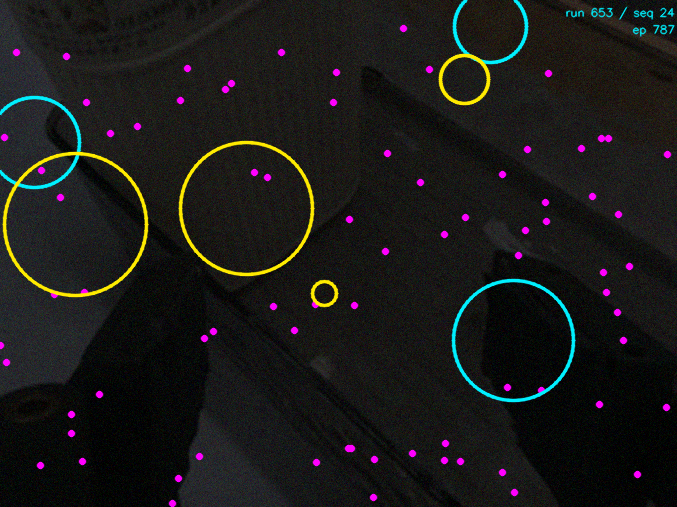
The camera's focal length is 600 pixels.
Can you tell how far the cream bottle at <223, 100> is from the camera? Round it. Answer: 16 cm
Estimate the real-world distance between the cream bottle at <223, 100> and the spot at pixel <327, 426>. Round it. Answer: 9 cm
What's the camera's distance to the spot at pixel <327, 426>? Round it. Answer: 16 cm
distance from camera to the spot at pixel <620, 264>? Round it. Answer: 24 cm
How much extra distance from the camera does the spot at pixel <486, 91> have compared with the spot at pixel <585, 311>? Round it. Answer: 17 cm
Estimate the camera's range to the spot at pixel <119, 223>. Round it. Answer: 20 cm
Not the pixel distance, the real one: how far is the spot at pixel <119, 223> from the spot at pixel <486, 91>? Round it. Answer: 16 cm
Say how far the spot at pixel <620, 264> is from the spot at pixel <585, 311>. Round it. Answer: 17 cm
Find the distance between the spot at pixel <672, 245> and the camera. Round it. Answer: 24 cm
